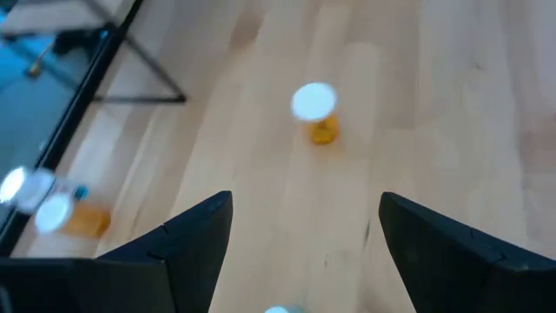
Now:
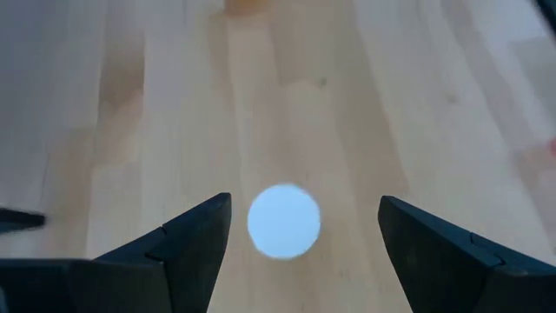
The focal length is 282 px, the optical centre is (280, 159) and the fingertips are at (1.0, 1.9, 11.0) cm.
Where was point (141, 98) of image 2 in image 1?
[253, 45]
